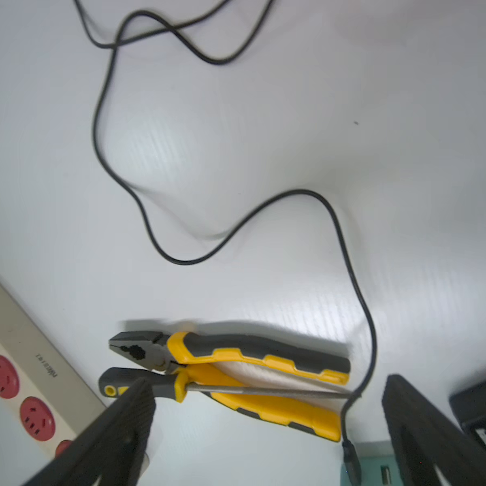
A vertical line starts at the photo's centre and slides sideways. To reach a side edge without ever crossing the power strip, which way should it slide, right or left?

right

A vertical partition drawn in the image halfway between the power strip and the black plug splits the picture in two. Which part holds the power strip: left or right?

left

